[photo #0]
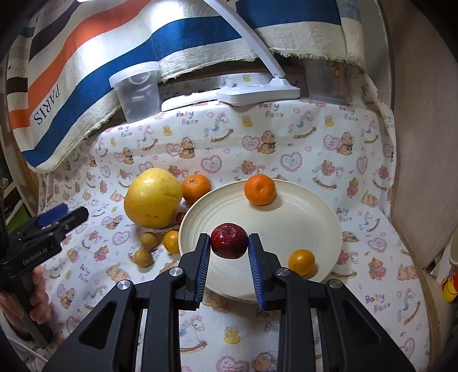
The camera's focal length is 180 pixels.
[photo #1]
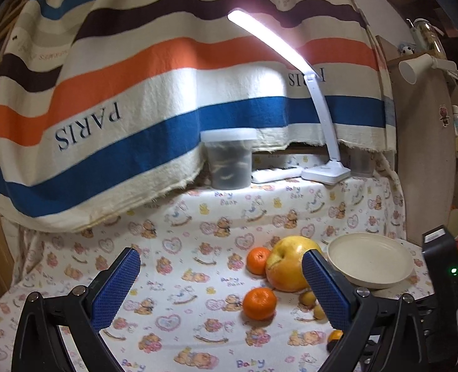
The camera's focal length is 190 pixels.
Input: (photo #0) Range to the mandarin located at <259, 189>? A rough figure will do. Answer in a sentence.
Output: The mandarin located at <259, 189> lies at roughly 24 cm from the camera.
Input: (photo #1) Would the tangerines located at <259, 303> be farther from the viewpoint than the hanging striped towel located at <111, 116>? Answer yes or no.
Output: no
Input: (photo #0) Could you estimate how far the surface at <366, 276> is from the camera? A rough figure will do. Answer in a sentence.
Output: From the lens, the surface at <366, 276> is about 15 cm away.
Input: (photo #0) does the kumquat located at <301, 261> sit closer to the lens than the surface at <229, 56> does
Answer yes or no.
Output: yes
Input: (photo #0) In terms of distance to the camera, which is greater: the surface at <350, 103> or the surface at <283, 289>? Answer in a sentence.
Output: Depth comparison of the surface at <350, 103> and the surface at <283, 289>: the farther is the surface at <350, 103>.
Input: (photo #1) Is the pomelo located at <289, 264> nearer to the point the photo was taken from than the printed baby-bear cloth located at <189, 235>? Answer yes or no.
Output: yes
